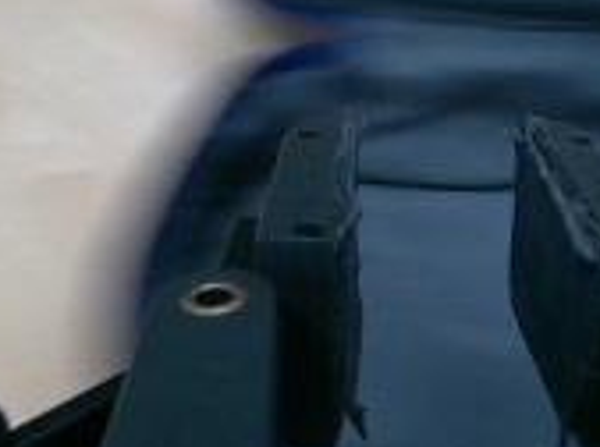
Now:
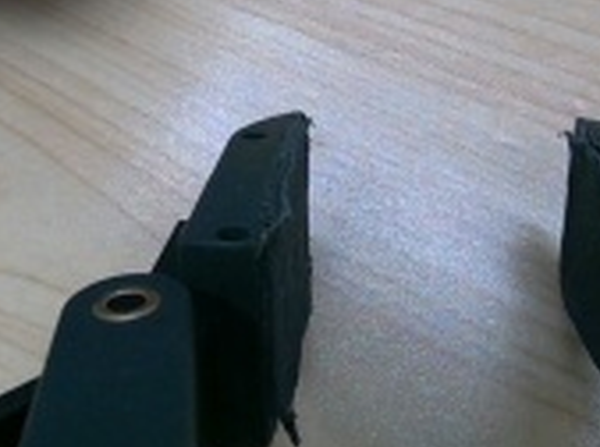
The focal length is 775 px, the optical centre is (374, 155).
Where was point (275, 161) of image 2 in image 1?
on the gripper
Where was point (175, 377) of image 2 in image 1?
on the gripper
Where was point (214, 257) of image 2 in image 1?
on the gripper
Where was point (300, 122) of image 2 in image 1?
on the gripper
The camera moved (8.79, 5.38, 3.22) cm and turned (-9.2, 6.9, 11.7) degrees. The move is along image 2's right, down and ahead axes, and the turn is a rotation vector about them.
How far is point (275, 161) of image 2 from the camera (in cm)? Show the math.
Match in image 1: it moves with the camera, so can't triangulate
Estimated depth ≈ 8.4 cm
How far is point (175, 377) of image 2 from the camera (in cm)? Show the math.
Match in image 1: it moves with the camera, so can't triangulate
Estimated depth ≈ 5.8 cm
